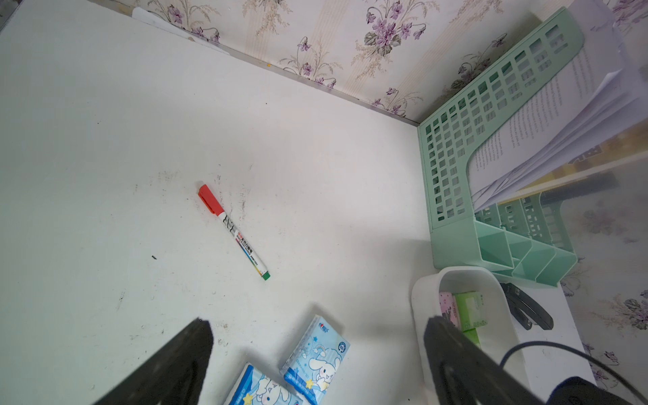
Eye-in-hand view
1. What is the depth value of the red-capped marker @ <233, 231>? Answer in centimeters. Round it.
Roughly 30 cm
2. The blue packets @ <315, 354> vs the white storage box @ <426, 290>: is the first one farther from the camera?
Nope
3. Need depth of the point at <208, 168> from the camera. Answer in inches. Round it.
Roughly 13 in
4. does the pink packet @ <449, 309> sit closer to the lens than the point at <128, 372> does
Nope
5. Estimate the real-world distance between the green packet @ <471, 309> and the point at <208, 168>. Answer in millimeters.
Roughly 468 mm
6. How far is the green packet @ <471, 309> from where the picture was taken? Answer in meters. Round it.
Roughly 0.38 m
